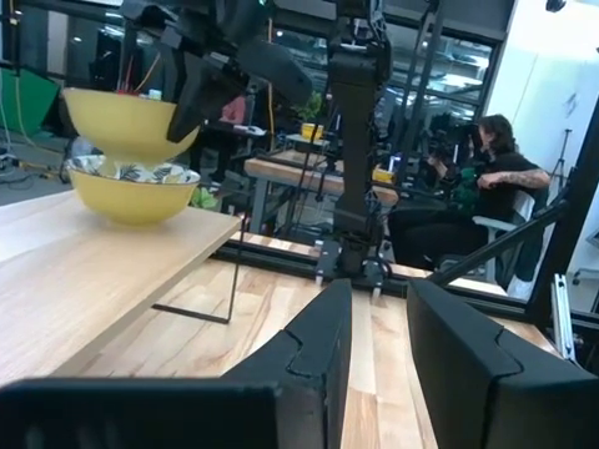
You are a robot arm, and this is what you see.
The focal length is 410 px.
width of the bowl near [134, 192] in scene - 6 centimetres.
